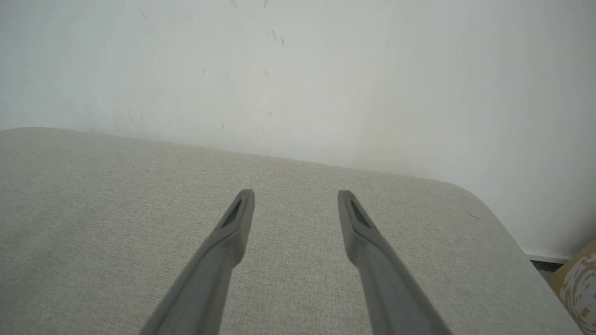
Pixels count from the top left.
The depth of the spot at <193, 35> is 47.3 centimeters.
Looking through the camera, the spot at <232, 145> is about 61.3 centimeters away.
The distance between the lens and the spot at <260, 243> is 26.4 centimeters.
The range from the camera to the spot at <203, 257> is 7.1 centimeters.
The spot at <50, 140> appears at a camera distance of 44.7 centimeters.
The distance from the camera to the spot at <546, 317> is 22.8 centimeters.
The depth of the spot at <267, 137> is 58.2 centimeters.
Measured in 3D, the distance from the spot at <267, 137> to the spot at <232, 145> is 10.5 centimeters.
